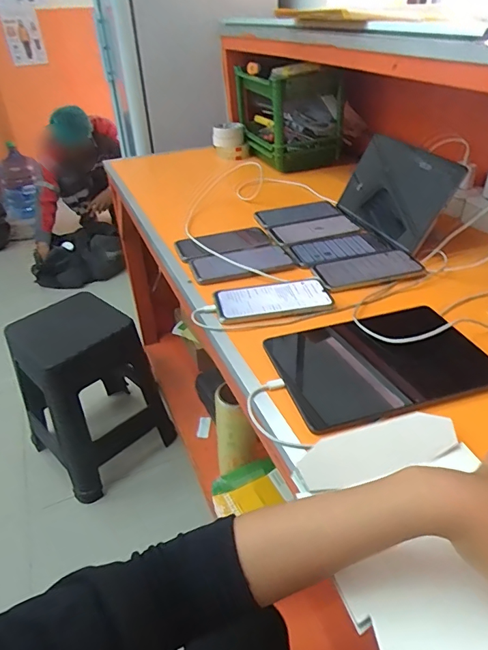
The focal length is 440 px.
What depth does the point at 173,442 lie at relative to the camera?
1591 mm

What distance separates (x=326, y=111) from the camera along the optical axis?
122.7cm

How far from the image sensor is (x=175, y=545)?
0.344 metres

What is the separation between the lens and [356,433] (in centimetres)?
42.2

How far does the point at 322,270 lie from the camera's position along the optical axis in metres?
0.736

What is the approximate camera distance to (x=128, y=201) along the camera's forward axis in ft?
4.315

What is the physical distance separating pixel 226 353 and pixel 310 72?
0.797m

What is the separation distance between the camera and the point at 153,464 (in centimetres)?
156.0

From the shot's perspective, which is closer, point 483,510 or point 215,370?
point 483,510

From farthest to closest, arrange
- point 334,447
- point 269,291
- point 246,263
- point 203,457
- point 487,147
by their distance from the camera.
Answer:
point 203,457 > point 487,147 > point 246,263 > point 269,291 > point 334,447

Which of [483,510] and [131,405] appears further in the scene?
[131,405]

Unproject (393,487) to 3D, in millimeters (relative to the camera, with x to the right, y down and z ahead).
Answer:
(108, 117, 319)

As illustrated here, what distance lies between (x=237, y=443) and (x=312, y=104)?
0.909 metres

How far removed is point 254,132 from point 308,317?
89.6 cm

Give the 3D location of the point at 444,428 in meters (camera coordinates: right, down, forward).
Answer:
(0.197, 0.102, 0.434)

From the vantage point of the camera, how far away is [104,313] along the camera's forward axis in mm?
1312

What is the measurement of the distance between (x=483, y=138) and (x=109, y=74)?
5.807ft

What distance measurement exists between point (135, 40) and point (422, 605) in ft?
5.000

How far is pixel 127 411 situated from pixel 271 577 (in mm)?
1572

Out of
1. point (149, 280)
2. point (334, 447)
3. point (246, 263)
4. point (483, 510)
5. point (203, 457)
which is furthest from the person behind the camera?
point (149, 280)

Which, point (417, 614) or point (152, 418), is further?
point (152, 418)

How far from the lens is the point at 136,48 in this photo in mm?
1329

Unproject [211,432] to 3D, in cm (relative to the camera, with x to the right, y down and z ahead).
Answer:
(-10.1, 33.2, 136.4)
